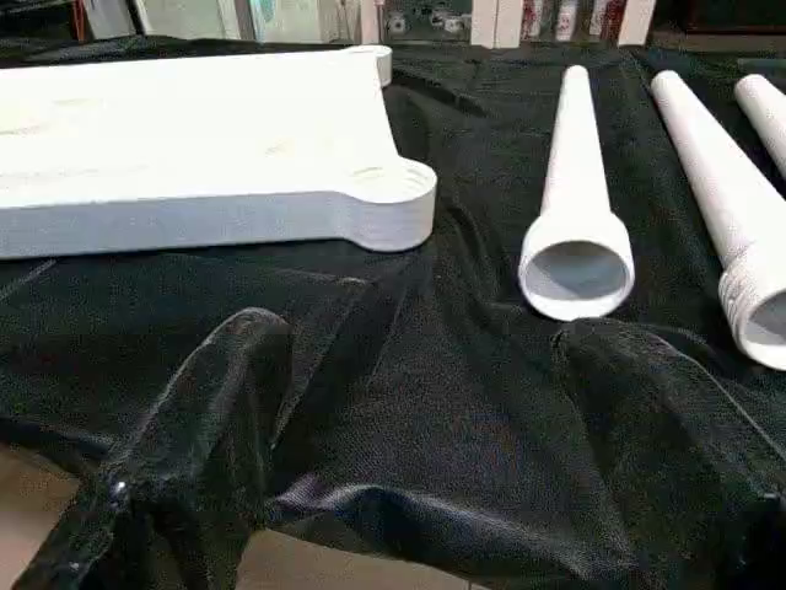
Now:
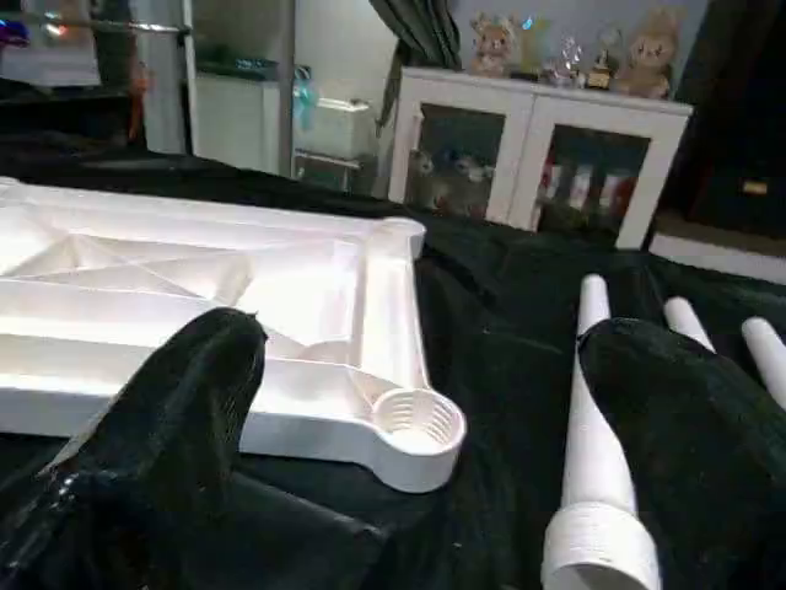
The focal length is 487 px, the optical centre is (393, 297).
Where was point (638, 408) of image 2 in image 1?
on the gripper
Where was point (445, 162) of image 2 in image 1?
[418, 19]
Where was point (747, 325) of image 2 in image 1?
[741, 84]
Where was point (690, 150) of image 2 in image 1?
out of view
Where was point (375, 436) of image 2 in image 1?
[348, 204]
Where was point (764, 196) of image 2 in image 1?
out of view
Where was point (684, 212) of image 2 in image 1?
[681, 22]
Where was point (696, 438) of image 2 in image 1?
on the gripper
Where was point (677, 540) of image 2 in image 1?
on the gripper
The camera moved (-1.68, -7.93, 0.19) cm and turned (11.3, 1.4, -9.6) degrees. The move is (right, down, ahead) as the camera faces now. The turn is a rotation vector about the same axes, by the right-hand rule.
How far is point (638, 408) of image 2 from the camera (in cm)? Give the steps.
Same point in image 1: it moves with the camera, so can't triangulate
Depth by eye ≈ 8.7 cm
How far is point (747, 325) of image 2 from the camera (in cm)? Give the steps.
Same point in image 1: (741, 84)
Lens distortion: small
Corrected for the turn = (741, 84) rotated by (-11.3, -1.4, 9.6) degrees = (727, 247)
Parallax in y = 247 − 325 = -78 px
Pixels from centre = 247 − 297 = -50 px
Depth = (focal length × move down − pixels from centre × move ahead) / parallax = (487 × (-7.93) − (-50) × 0.19) / (-78) = (-3861.91 − (-9.5)) / (-78) = -3852.41 / (-78) = 49.4 cm
